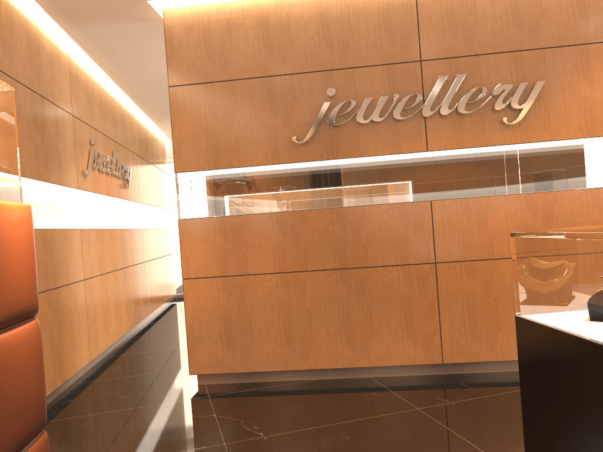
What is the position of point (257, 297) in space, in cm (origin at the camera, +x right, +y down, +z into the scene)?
(-38, 61, 444)

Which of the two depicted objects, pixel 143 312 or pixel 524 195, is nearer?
pixel 524 195

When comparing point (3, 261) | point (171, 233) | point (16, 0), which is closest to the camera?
point (3, 261)

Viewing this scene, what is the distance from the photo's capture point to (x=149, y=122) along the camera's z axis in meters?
9.28

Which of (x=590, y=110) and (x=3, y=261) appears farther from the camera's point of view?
(x=590, y=110)

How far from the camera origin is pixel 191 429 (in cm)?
353

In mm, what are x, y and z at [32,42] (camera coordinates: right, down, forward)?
(-2264, -1541, 4388)

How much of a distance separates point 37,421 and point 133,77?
17.0 ft

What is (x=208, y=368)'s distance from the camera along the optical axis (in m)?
4.49

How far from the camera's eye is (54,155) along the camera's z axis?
185 inches

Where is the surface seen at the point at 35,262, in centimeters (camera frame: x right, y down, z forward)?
(-114, 15, 223)

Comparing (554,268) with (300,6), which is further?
(300,6)

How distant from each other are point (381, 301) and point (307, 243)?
0.78 metres

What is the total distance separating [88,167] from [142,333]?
2.63 meters

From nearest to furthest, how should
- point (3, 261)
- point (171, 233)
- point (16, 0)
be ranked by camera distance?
point (3, 261)
point (16, 0)
point (171, 233)

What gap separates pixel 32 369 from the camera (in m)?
2.12

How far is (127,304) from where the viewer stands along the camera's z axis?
686cm

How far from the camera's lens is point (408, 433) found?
320cm

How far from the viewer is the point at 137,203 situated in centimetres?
790

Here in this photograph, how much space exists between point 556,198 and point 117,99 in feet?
18.5

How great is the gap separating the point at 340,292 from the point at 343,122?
1412 millimetres

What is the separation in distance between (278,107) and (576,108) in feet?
7.90

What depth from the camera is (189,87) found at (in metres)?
4.48
